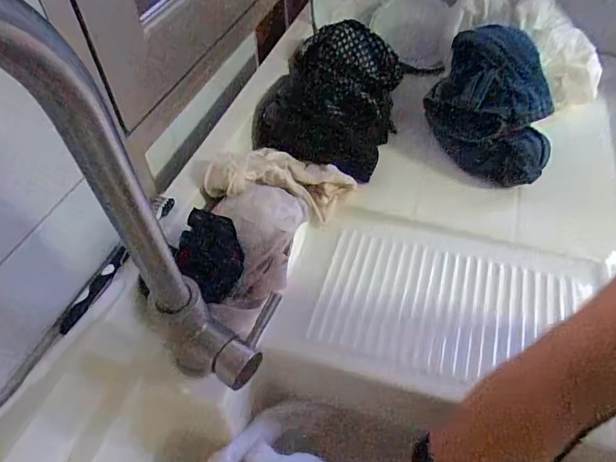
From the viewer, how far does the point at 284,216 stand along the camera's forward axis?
53.3cm

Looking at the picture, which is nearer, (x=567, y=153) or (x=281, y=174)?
(x=281, y=174)

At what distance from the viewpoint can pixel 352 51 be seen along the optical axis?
72.0cm

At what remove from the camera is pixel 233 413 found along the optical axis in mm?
500

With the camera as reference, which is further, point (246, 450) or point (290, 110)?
point (290, 110)

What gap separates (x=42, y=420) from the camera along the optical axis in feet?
1.324

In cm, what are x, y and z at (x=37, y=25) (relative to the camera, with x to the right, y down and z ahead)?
(-10.9, -8.3, 18.1)

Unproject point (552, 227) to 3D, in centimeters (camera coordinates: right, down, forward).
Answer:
(49.5, -0.7, 90.6)

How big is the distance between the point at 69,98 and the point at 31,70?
0.079ft

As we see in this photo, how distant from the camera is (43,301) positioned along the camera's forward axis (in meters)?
0.408

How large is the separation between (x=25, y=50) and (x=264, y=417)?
435 millimetres

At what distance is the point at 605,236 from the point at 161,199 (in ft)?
2.919

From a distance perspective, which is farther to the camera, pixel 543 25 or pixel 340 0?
pixel 340 0

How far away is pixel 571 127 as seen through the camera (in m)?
0.785

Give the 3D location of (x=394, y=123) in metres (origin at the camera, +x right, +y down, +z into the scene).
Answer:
(0.139, -0.172, 0.716)

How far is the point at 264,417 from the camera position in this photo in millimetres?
504

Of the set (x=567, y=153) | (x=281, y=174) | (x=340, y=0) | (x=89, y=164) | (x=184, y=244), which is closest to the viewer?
(x=89, y=164)

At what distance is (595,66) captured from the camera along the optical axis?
71.7cm

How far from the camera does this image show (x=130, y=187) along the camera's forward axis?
27.8 cm

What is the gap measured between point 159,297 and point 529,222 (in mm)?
783

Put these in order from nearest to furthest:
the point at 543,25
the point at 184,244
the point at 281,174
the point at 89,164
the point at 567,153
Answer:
the point at 89,164 → the point at 184,244 → the point at 281,174 → the point at 543,25 → the point at 567,153

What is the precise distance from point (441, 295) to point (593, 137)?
0.518m

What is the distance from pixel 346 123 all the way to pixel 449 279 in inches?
11.88
